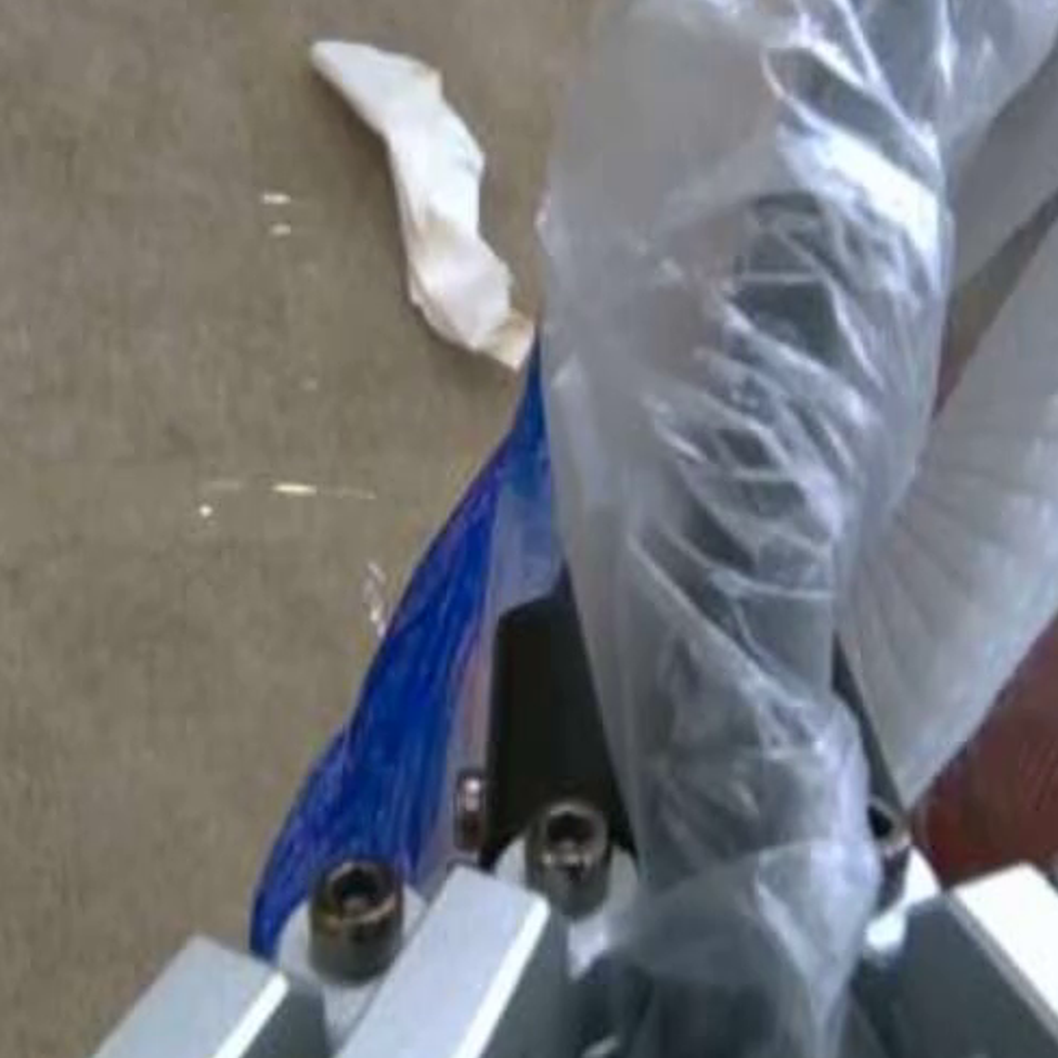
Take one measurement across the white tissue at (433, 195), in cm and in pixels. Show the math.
Actual size ≈ 21.8 cm
Edge pixels: (371, 45), (505, 370)
Size in pixels = √((505 - 371)² + (370 - 45)²) = 352 px
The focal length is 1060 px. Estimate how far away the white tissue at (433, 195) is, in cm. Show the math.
Distance = focal length · actual size / size in pixels = 1060 · 21.8 / 352 = 65.6 cm
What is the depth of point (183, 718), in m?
0.499
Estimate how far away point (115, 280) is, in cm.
59.3
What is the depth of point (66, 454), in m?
0.532
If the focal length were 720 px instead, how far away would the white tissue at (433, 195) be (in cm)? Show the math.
Distance = focal length · actual size / size in pixels = 720 · 21.8 / 352 = 44.6 cm
